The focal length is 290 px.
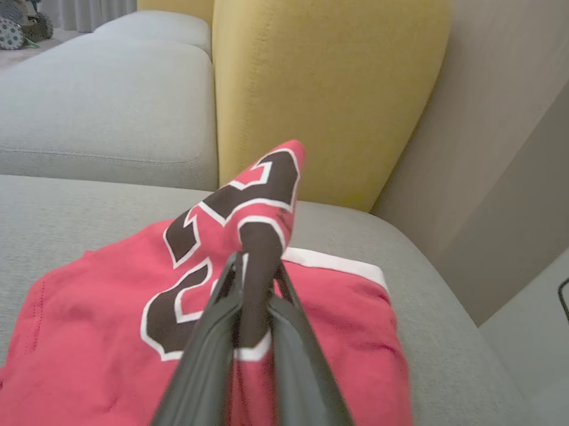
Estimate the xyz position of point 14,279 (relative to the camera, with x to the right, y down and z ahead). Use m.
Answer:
(-0.216, 0.053, 0.205)

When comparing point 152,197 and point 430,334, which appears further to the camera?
point 152,197

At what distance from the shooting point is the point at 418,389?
0.238 meters

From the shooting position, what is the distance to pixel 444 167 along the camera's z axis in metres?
0.469

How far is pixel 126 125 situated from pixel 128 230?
0.347m

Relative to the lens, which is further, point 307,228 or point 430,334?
point 307,228

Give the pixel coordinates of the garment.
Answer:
(108, 331)

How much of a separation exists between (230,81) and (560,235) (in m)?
0.566

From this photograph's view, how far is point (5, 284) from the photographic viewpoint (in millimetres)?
200

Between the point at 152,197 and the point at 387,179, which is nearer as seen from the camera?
the point at 152,197

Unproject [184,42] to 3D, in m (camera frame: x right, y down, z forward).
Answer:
(-0.471, -0.798, 1.378)

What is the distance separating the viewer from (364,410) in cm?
16.9

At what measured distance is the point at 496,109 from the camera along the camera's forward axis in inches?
15.70

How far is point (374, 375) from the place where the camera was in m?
0.185

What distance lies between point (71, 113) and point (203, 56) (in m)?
0.845

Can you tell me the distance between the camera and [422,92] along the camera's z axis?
1.547 ft

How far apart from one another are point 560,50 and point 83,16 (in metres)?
3.754

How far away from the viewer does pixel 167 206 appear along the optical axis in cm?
34.3
